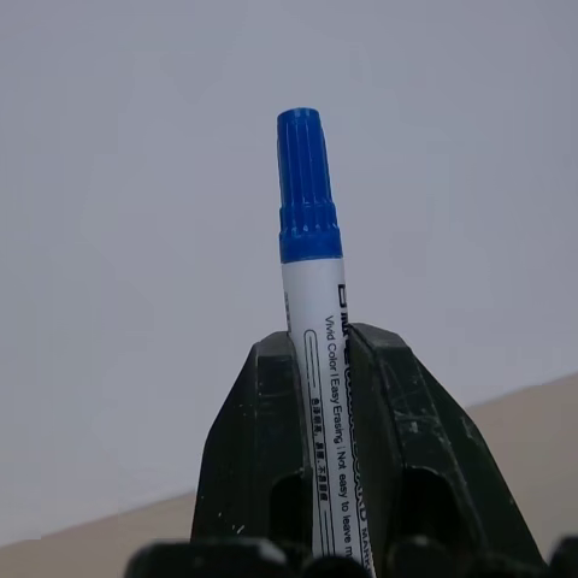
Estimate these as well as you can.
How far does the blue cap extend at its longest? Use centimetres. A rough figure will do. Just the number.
3
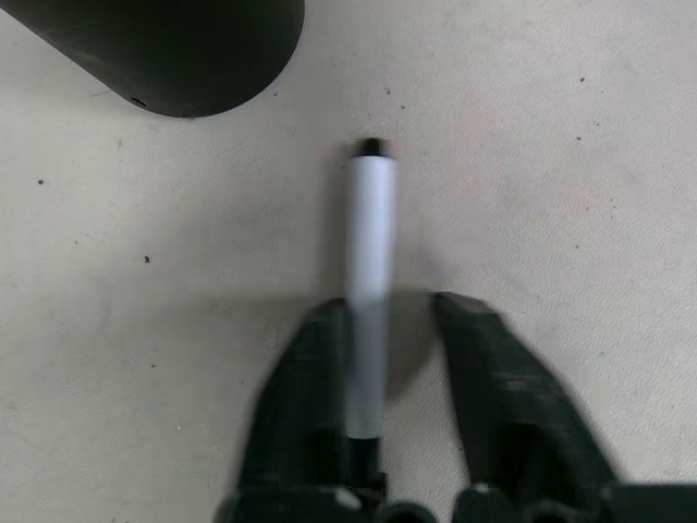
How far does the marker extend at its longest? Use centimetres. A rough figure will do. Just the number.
8
